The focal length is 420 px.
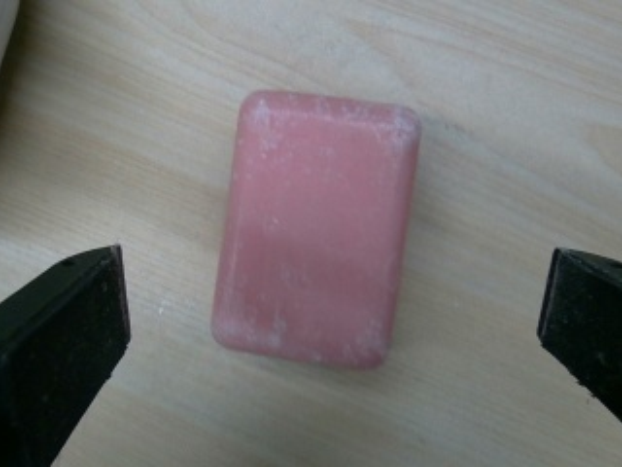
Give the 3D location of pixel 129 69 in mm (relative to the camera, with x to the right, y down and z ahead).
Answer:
(-66, -60, 150)

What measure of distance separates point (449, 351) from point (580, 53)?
10.8cm

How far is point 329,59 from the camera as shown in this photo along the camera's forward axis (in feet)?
0.480

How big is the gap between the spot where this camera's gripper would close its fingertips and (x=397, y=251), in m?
0.021

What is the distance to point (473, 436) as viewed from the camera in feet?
0.484

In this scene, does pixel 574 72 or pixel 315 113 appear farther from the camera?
pixel 574 72

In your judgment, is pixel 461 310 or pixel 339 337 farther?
pixel 461 310

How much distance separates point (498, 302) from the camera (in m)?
0.146

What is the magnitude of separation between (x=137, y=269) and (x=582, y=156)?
0.520 feet

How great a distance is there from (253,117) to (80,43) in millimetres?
84

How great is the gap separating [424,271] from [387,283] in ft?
0.110

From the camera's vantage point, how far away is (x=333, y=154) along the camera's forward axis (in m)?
0.118

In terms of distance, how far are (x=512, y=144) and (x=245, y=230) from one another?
0.094 metres

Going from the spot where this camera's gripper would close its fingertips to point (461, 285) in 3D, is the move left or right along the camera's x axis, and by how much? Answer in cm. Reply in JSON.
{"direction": "right", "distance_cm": 4.7}

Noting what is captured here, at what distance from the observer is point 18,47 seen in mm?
152

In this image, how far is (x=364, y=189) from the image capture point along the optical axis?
0.118 metres

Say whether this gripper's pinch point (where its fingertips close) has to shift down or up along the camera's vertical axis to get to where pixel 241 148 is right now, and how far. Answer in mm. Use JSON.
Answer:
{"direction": "up", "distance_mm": 30}

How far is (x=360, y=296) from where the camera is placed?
0.118 m

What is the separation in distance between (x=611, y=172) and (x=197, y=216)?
0.141 m

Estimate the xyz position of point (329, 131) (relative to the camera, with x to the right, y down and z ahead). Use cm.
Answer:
(0.5, -2.8, 11.7)

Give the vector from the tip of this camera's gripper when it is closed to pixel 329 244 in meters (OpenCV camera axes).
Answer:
(0.001, -0.003, 0.006)

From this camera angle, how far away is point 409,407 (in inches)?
5.84

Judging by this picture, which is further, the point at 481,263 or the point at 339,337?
the point at 481,263

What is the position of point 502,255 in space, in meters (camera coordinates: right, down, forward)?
(0.065, 0.008, 0.145)

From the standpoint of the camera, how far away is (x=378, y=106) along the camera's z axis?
118 millimetres
